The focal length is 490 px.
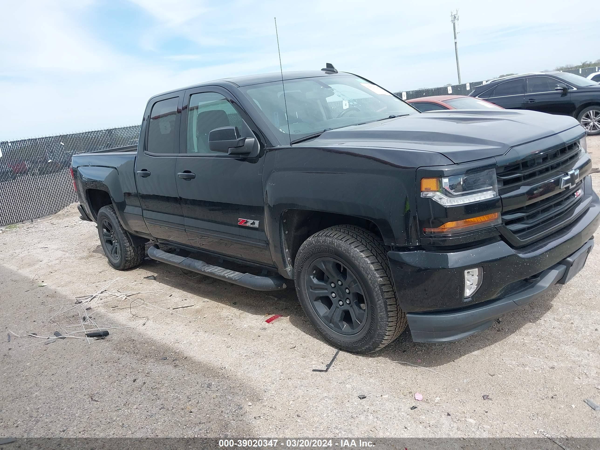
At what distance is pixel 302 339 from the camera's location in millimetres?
3721

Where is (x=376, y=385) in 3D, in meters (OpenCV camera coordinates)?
(0.47, 0.98, 3.01)

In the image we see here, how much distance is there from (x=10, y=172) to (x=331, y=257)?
10705 millimetres

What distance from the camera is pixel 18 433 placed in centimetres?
300

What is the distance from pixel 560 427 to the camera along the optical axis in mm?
2441

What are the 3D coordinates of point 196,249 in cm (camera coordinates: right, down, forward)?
(-97, 22, 459)

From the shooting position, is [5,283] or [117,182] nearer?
[117,182]

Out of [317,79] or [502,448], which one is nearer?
[502,448]

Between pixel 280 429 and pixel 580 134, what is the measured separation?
8.76 feet

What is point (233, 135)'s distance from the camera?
3529 mm

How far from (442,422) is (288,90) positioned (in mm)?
2691

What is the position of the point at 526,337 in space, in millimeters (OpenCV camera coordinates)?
(1518, 756, 3307)

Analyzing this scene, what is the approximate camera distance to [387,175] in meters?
2.77

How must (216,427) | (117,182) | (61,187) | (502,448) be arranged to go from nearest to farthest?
(502,448) → (216,427) → (117,182) → (61,187)

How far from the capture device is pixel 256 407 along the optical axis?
2.91 m

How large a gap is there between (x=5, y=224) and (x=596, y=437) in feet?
39.6

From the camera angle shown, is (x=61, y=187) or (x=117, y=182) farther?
(x=61, y=187)

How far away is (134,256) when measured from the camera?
19.6 feet

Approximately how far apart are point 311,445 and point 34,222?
1073cm

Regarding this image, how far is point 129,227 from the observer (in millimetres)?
5535

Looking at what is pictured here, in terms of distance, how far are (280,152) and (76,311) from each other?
3.01 m

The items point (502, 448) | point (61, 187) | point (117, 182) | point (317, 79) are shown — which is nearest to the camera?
point (502, 448)

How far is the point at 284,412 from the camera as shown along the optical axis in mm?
2838
